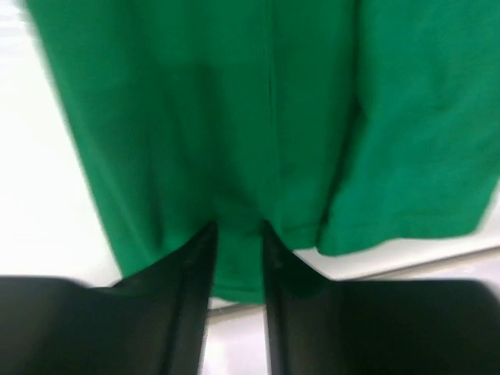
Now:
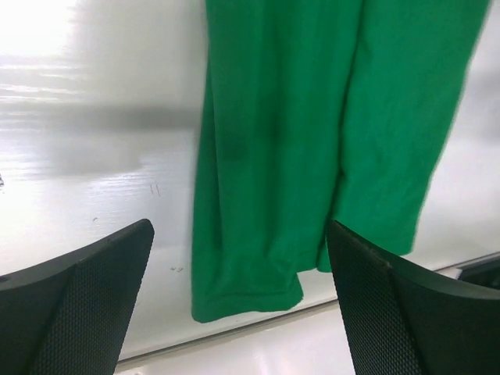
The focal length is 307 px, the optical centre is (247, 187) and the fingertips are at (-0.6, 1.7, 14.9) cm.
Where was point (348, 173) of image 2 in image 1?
[369, 109]
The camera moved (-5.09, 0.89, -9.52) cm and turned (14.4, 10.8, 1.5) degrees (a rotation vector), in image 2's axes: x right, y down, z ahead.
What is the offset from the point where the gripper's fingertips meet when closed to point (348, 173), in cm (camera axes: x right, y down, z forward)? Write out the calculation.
Same point in image 1: (369, 109)
Lens distortion: small
Without the rotation = (369, 109) rotated by (-14.4, -10.8, -1.5) degrees = (302, 188)
Shift in x = 302 - 348 = -46 px
Pixels from centre = 302 - 247 = 55 px
Depth = (focal length * move right - pixels from centre * move ahead) / shift = (307 * (-5.09) - 55 * (-9.52)) / (-46) = (-1562.63 - (-523.6)) / (-46) = -1039.03 / (-46) = 22.6 cm
Right of the camera = (x - centre x) * depth / focal length = (348 - 247) * 22.6 / 307 = 7.4 cm
Down from the camera = (y - centre y) * depth / focal length = (173 - 187) * 22.6 / 307 = -1.0 cm
Offset = (right, down, depth) - fingertips = (7.4, -1.0, 22.6) - (-0.6, 1.7, 14.9) = (8.0, -2.7, 7.7) cm
If I closed now, would that point be between the fingertips? no
